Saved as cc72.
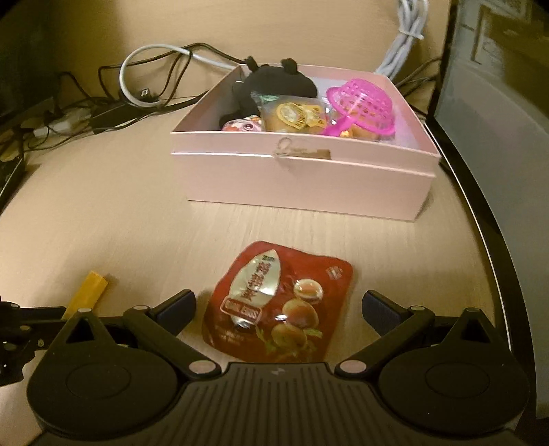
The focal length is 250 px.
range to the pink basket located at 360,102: 22 cm.
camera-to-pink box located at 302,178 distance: 18 cm.
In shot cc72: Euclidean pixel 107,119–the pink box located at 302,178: 35 cm.
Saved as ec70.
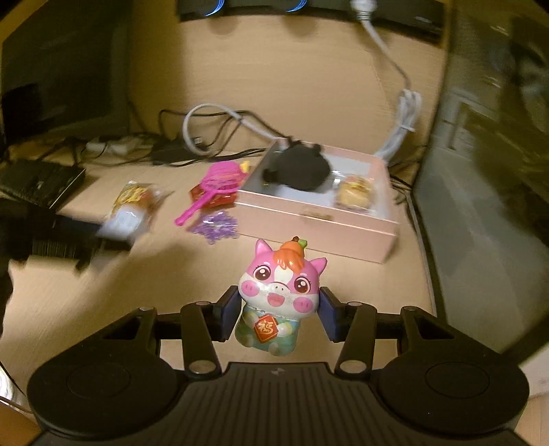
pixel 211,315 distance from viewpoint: 9 cm.
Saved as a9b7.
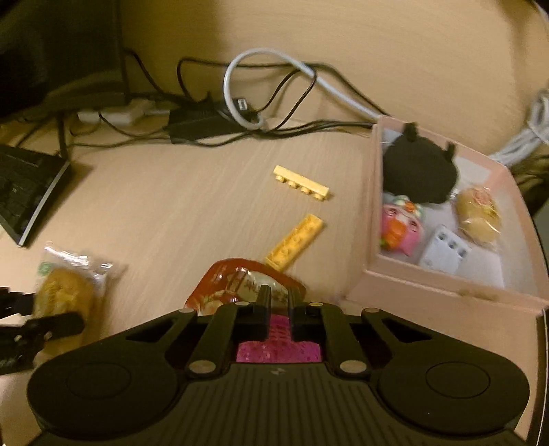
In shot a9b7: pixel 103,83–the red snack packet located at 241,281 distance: 27 cm.
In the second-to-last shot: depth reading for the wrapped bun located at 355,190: 38 cm.
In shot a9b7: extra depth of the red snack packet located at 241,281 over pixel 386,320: 9 cm.
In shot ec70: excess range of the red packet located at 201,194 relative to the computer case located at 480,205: 18 cm.
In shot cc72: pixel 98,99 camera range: 36 cm.
